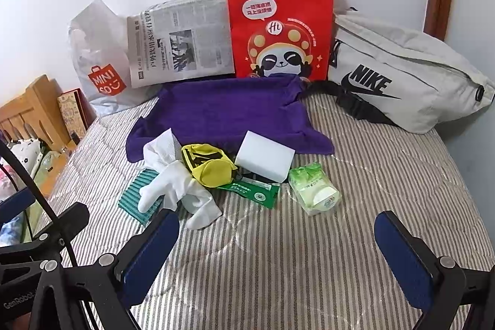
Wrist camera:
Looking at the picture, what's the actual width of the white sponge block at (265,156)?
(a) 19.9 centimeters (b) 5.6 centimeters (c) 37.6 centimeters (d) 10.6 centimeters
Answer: (b)
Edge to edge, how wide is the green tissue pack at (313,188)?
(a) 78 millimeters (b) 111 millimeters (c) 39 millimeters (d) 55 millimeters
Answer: (d)
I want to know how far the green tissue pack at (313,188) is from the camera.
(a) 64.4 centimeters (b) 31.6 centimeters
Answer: (b)
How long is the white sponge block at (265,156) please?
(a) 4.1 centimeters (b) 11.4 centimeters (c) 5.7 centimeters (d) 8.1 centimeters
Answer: (d)
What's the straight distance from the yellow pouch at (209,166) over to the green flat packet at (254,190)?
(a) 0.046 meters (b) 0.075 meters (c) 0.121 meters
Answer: (b)
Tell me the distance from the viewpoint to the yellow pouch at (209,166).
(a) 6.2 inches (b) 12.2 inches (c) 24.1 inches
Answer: (b)
